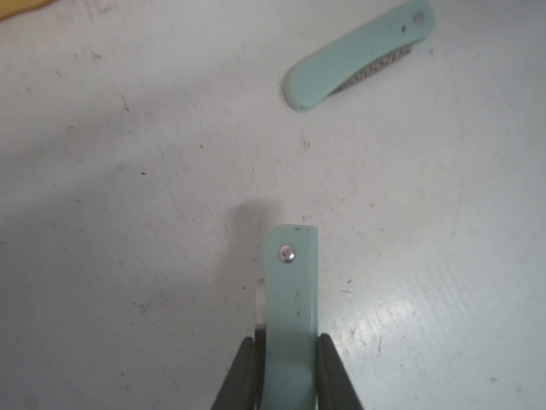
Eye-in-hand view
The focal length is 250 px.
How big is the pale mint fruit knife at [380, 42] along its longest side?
8.2 centimetres

